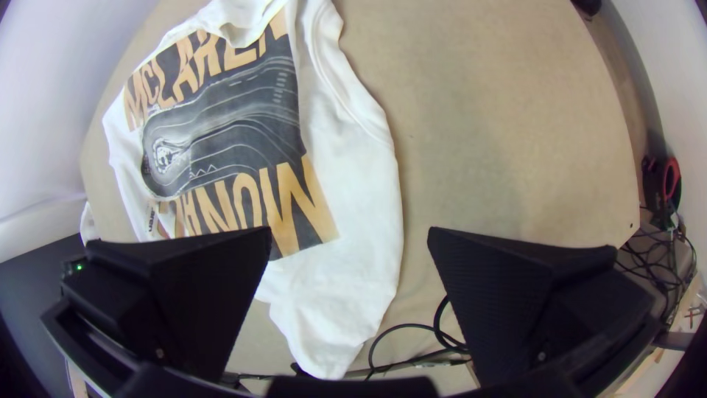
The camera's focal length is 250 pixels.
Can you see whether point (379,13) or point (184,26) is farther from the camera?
Point (184,26)

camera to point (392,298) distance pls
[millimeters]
About 267 millimetres

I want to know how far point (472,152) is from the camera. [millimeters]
About 237 millimetres

